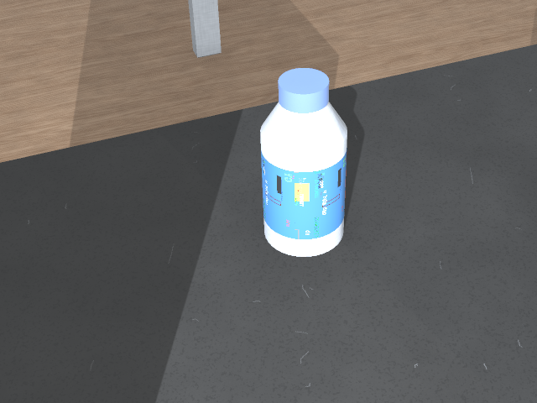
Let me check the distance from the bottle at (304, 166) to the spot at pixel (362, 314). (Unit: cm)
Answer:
9.6
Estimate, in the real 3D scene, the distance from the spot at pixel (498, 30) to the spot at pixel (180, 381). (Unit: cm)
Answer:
192.8
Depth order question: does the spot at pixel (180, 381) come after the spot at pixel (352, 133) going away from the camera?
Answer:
No.
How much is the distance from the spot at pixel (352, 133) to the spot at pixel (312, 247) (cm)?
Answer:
14.5
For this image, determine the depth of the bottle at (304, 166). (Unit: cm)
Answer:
49.5
